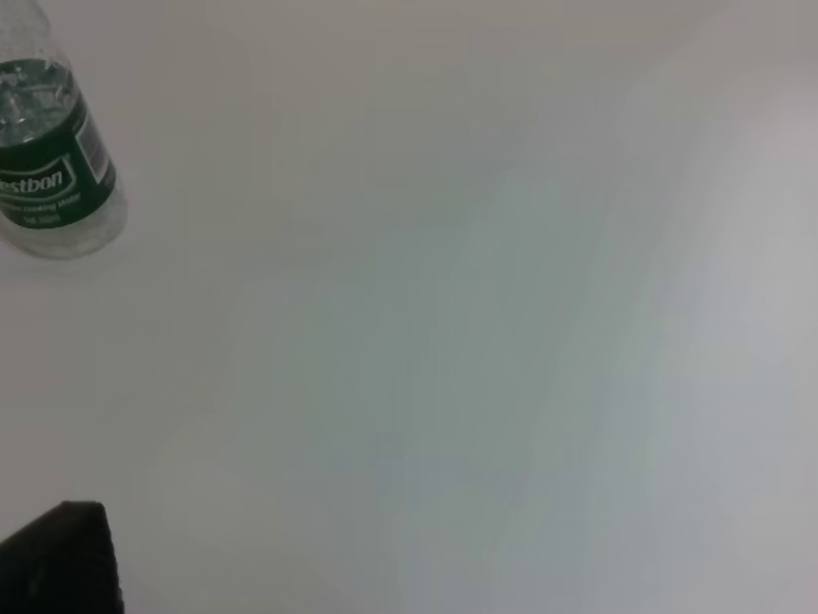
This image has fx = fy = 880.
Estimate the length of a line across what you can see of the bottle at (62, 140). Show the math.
Actual size ≈ 8.9 cm
Opposite edges: (62, 52), (62, 257)
Apparent size = 257 - 52 = 205 px
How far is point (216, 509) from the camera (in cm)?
34.4
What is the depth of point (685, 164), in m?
0.471
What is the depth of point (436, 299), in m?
0.408
